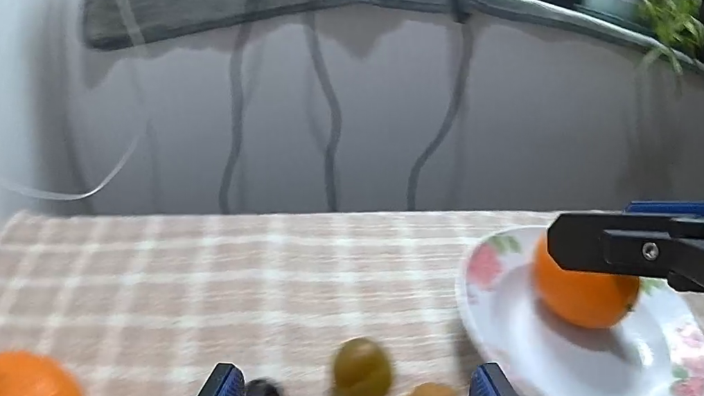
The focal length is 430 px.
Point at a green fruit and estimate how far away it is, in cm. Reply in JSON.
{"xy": [363, 373], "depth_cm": 19.6}
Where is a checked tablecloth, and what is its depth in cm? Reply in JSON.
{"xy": [200, 299], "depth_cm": 25.3}
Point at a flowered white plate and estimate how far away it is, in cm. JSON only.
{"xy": [609, 389], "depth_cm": 21.3}
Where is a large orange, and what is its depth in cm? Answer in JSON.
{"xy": [585, 289], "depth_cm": 22.4}
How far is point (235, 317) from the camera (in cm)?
24.4
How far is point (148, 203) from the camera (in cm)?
50.6
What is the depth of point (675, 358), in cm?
21.4
